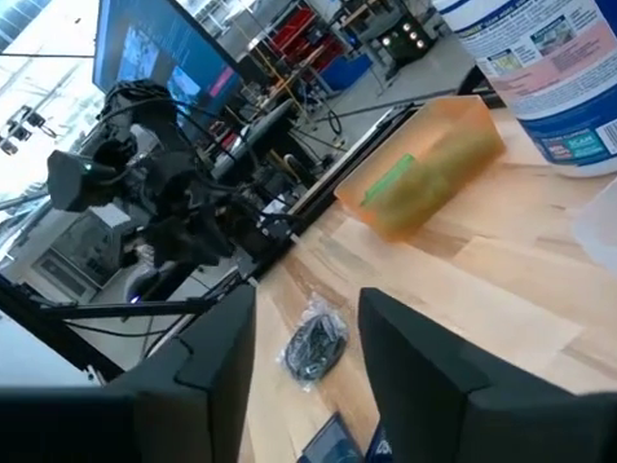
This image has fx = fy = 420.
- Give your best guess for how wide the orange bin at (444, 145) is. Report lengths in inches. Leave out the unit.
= 7.1
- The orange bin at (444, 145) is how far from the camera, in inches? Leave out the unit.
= 18.1
